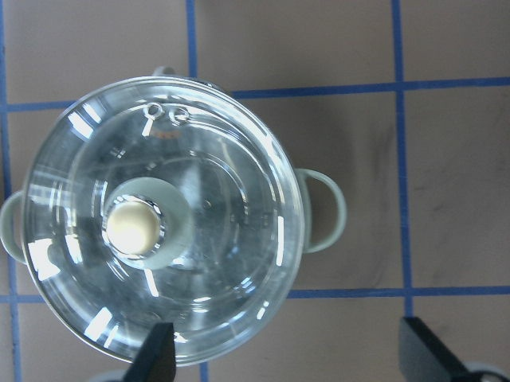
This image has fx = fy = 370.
Check whether the end effector's approach axis comes within 4 cm of the lid at 163,208.
Answer: no
Give the along-axis distance from the fingertip plane to the lid at 163,208. Report lengths in cm. Round it. Answer in a sentence.
Answer: That'd be 13 cm.
